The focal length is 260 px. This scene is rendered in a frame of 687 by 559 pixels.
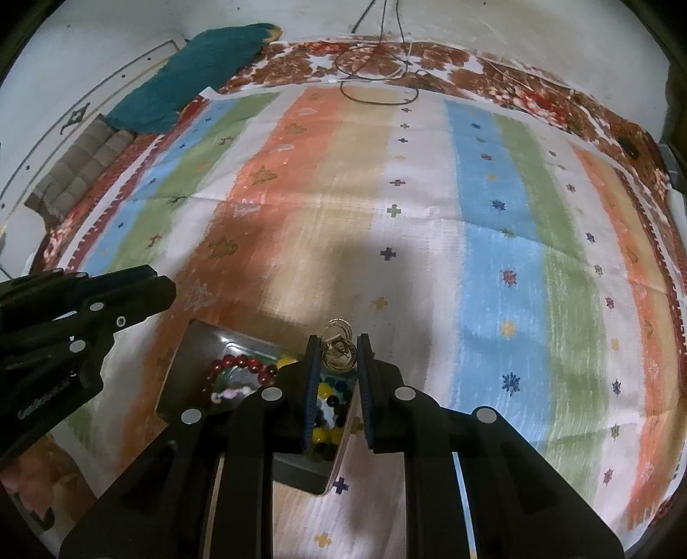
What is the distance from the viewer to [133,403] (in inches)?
7.72

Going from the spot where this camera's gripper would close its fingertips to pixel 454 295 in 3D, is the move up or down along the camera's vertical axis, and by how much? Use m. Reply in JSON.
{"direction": "up", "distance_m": 0.023}

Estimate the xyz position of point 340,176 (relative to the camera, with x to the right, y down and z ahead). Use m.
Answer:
(-0.003, -0.141, 0.337)

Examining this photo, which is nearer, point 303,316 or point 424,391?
point 424,391

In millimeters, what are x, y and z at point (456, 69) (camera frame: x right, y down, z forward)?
(323, -600, 515)

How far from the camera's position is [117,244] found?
320 millimetres

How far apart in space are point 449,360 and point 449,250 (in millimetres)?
117

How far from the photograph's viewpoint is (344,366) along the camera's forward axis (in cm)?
11.7

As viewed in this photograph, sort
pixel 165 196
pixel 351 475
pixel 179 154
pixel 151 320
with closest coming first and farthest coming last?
pixel 351 475, pixel 151 320, pixel 165 196, pixel 179 154

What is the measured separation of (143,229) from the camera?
0.327m

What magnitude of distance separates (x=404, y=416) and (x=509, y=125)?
614mm

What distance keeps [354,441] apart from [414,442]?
0.529 feet

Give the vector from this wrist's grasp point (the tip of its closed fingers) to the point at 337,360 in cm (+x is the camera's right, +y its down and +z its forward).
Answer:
(-0.4, 0.0, -1.2)

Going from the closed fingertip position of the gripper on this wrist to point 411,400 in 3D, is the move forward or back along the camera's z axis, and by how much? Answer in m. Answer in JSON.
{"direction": "back", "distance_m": 0.055}

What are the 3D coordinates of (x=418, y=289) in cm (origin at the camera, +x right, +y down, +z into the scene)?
(7.4, 0.8, 25.2)

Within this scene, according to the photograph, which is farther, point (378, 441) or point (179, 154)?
point (179, 154)

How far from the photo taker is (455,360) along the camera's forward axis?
0.706 feet

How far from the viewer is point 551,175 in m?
0.336

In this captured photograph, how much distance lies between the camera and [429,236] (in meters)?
0.277

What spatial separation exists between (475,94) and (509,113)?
0.325 feet

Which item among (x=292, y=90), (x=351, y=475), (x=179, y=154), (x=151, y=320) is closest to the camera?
(x=351, y=475)

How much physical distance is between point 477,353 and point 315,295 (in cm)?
16.6

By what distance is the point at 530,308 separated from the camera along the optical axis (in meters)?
0.232

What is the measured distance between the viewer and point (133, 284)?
0.317 feet

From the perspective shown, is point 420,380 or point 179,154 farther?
point 179,154

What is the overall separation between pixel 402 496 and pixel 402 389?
16.3 cm

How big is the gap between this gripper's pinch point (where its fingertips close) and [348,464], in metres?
0.124
